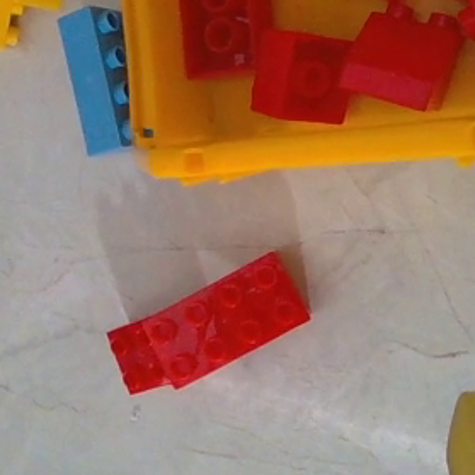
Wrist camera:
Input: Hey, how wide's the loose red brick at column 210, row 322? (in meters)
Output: 0.031 m
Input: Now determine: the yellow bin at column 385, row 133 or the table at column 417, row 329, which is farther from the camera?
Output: The table
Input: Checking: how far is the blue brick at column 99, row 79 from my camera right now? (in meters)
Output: 0.290 m
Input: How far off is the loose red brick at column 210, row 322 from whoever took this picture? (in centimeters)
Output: 27.3 cm
